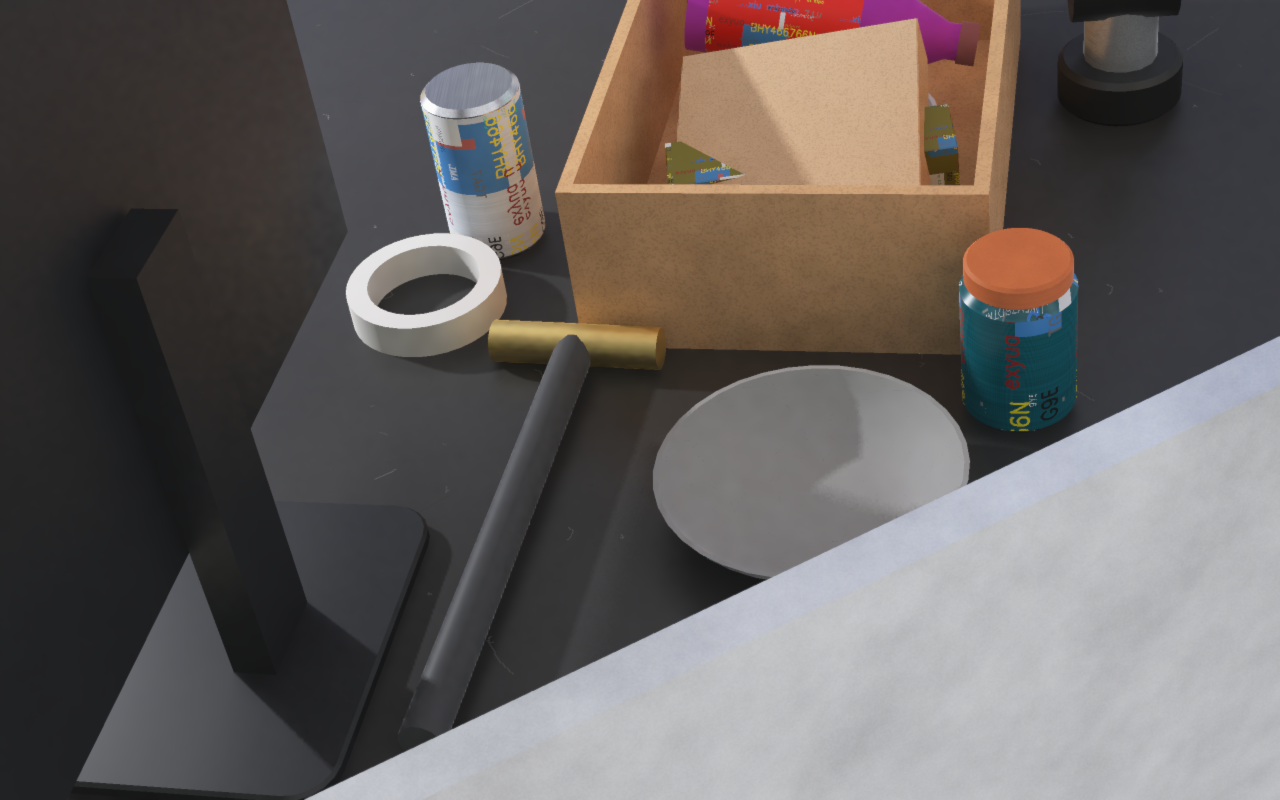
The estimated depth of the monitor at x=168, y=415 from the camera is 39 inches.
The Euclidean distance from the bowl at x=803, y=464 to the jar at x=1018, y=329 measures 6 inches.
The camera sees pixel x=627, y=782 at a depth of 25 inches.
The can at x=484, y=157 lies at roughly 52 inches from the camera.
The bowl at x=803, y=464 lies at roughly 47 inches from the camera.
